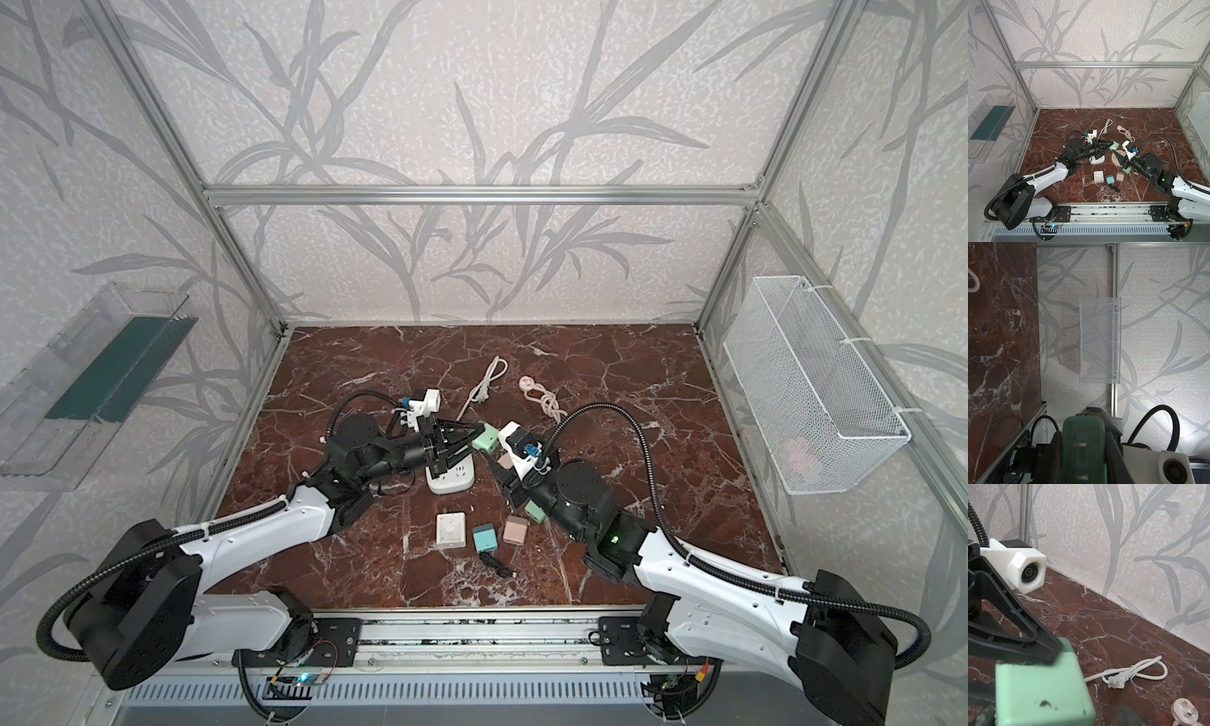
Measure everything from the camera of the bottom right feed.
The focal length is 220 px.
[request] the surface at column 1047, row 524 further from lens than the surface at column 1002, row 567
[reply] yes
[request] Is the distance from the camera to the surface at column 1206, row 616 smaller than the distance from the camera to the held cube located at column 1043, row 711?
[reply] no
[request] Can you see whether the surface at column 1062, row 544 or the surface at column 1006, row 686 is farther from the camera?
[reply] Farther: the surface at column 1062, row 544
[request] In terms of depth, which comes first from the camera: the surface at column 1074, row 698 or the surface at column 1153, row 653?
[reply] The surface at column 1074, row 698, by the look of it.
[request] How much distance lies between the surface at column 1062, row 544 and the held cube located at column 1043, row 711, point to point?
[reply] Somewhere around 73.1 cm.
